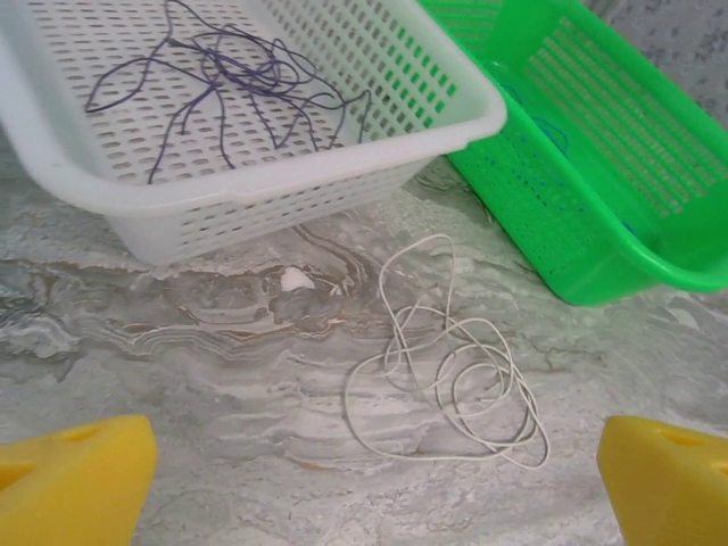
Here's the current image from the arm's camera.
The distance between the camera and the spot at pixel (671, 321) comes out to 15.7 inches.
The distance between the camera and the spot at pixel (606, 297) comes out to 12.9 inches.
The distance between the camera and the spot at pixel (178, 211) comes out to 6.5 inches.
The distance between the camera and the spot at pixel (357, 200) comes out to 12.4 inches.
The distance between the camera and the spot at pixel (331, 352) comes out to 10.6 inches.
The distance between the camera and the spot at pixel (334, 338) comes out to 10.8 inches.
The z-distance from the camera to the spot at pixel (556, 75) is 20.1 inches.
